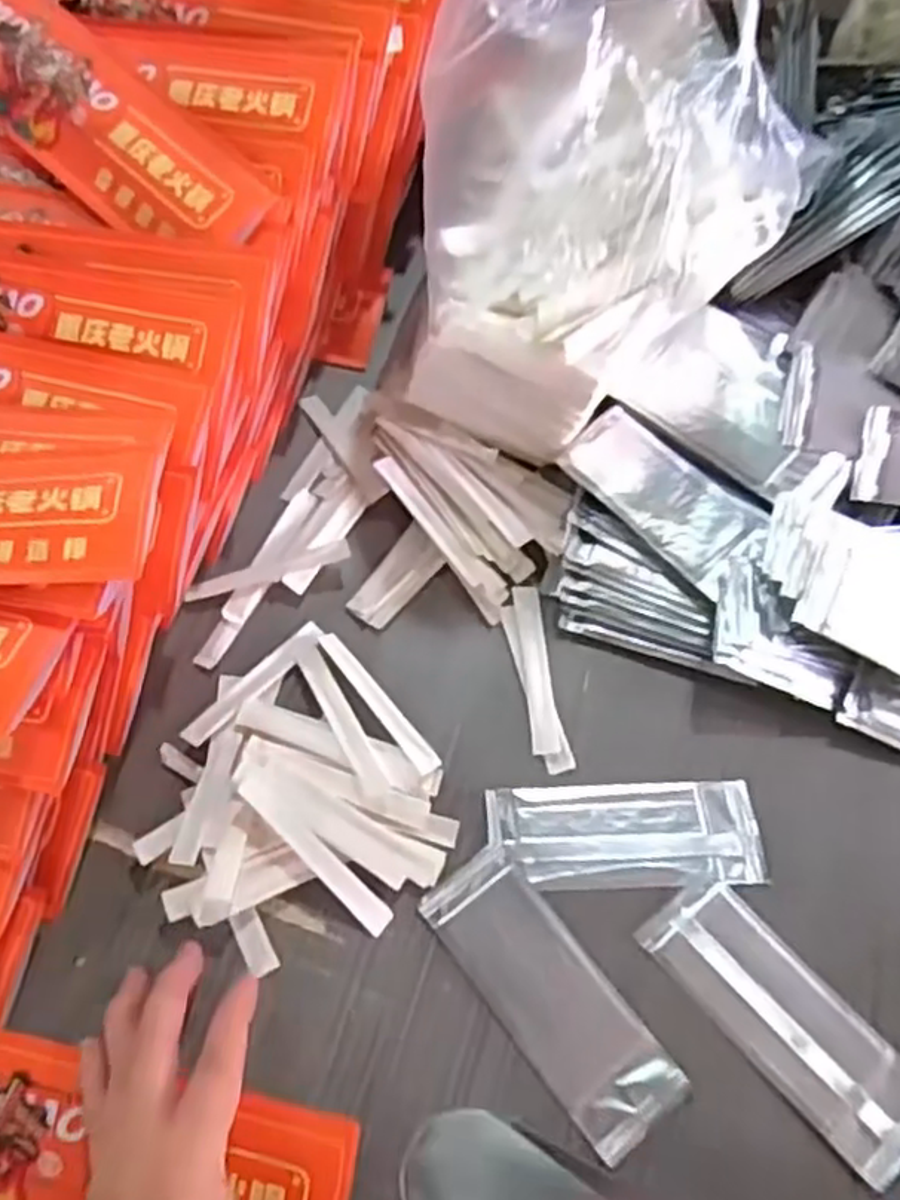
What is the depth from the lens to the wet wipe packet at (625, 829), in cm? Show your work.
Edges: (486, 840), (759, 833)
True size across the view ≈ 12.8 cm
Apparent size = √((759 − 486)² + (840 − 833)²) = 273 px
Focal length ≈ 900 px
Depth = focal length × true size ÷ apparent size = 900 × 12.8 ÷ 273 = 42.2 cm
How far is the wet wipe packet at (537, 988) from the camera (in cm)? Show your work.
Edges: (449, 878), (651, 1128)
True size across the view ≈ 13.9 cm
Apparent size = √((651 − 449)² + (1128 − 878)²) = 321 px
Depth = focal length × true size ÷ apparent size = 900 × 13.9 ÷ 321 = 39.0 cm
